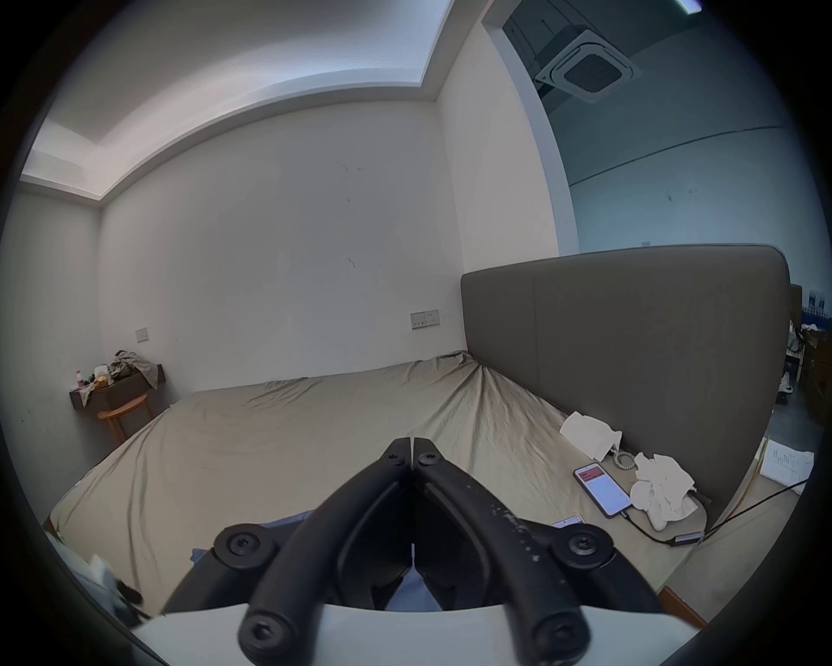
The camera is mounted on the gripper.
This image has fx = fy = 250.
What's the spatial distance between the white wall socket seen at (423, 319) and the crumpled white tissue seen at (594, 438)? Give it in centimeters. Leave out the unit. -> 114.5
